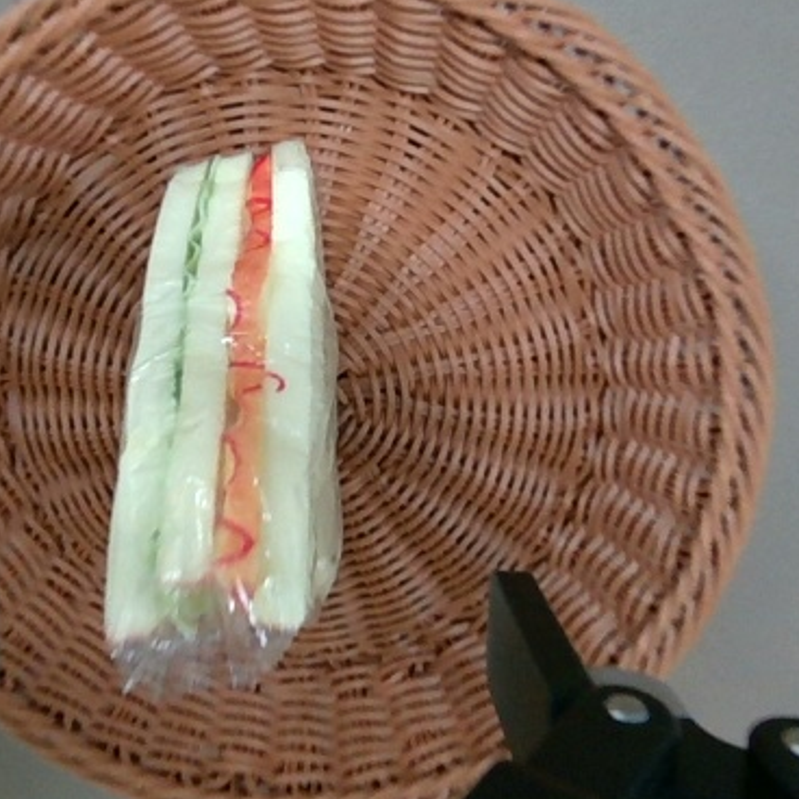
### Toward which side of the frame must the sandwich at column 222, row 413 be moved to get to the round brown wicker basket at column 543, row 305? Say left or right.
right

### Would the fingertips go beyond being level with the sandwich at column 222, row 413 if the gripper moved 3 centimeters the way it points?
No

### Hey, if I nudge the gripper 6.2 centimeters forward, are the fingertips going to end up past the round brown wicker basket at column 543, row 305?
No

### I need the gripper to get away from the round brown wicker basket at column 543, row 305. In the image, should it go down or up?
down

